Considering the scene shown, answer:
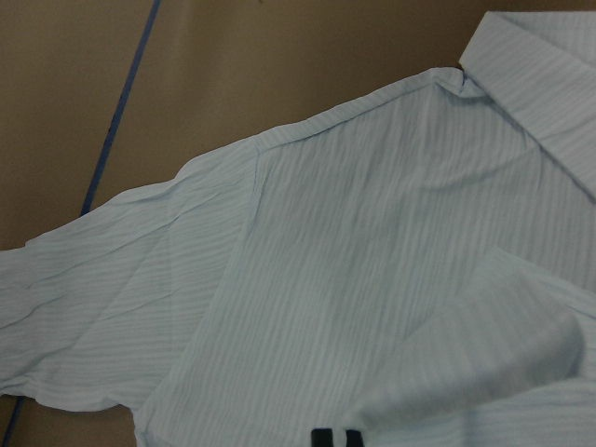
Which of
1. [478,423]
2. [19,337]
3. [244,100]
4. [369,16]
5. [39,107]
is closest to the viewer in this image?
[478,423]

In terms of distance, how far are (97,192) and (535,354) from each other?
14.09 inches

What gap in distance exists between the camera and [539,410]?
0.676 ft

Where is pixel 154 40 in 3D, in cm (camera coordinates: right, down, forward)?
(-13.7, -17.2, 40.8)

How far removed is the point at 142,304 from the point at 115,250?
0.056 m

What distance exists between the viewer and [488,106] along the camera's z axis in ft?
0.900

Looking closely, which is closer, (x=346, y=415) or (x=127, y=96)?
(x=346, y=415)

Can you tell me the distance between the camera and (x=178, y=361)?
1.018 feet

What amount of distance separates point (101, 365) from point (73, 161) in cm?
19.4

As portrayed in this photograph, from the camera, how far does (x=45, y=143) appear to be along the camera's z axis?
43.0cm

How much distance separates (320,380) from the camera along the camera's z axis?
270mm

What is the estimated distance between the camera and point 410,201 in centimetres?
27.7

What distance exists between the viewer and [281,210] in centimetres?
31.1

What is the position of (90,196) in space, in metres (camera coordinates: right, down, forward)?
(-0.188, -0.023, 0.389)

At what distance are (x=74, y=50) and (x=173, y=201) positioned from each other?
0.231 metres

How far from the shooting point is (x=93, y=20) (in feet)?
1.478

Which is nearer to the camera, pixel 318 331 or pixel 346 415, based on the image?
pixel 346 415

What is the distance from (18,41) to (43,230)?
0.251m

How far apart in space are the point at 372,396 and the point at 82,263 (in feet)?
0.922

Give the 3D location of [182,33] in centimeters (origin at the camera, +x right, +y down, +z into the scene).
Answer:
(-10.7, -17.3, 39.5)

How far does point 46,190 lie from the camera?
1.355ft

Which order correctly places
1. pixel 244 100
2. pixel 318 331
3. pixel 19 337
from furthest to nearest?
pixel 19 337, pixel 244 100, pixel 318 331

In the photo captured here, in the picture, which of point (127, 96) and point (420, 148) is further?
point (127, 96)
